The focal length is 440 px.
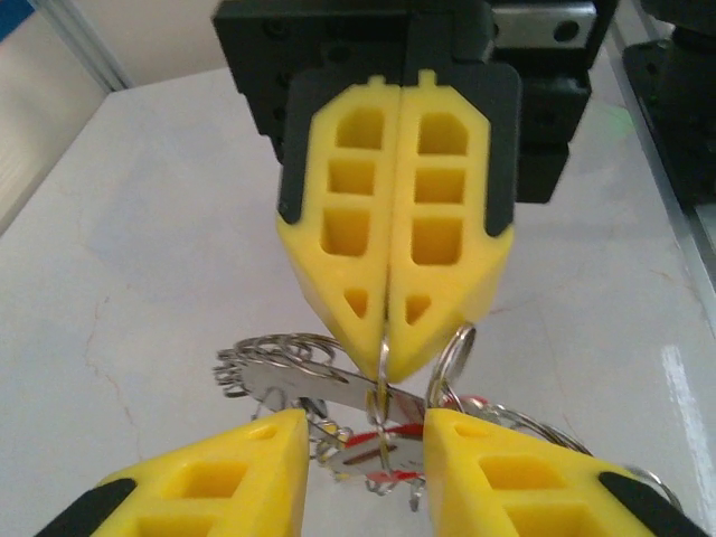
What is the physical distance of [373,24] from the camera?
4.21 inches

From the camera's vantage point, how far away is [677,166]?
1.059 ft

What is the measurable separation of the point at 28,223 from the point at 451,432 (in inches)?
25.12

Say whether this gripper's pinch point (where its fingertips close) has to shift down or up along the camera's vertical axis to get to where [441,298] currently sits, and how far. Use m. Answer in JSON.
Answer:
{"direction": "up", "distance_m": 0.029}

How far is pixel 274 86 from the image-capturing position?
126mm

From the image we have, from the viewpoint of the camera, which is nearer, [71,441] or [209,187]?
[71,441]

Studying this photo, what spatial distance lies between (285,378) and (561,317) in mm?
222

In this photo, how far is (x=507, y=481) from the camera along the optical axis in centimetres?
7.2

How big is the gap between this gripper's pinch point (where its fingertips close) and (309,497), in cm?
20.1

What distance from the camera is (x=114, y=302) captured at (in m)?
0.412

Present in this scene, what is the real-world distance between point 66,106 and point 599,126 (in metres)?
0.736

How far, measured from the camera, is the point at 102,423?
13.22 inches

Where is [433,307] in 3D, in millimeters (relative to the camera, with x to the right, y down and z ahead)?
(15, 8, 89)

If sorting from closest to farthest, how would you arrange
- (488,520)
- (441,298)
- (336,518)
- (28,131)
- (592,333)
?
1. (488,520)
2. (441,298)
3. (336,518)
4. (592,333)
5. (28,131)

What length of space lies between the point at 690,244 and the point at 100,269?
1.682ft

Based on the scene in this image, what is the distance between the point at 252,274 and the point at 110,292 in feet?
0.504

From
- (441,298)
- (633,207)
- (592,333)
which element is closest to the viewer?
(441,298)

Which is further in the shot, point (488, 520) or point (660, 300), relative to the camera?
point (660, 300)

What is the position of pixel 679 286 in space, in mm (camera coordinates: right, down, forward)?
(203, 12, 275)

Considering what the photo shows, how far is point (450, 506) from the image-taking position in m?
0.069

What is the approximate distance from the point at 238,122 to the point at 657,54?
0.448 m

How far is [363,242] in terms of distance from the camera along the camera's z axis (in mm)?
100

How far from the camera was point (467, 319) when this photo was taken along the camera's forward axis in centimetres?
9.9

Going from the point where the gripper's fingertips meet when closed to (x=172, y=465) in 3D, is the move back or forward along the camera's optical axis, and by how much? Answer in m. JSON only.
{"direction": "back", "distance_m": 0.026}

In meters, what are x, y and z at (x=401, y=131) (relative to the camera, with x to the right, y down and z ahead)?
(0.009, -0.030, 0.096)

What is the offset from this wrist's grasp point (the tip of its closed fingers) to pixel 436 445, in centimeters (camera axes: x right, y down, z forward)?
(1.3, -0.3, -1.4)

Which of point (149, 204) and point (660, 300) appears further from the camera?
point (149, 204)
